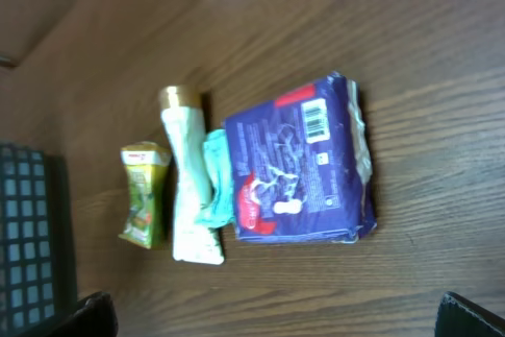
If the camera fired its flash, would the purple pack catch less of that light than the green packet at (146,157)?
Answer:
No.
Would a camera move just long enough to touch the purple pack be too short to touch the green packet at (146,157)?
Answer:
Yes.
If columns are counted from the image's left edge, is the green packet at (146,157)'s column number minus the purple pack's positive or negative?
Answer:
Negative.
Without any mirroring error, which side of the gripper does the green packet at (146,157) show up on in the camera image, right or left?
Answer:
Left.
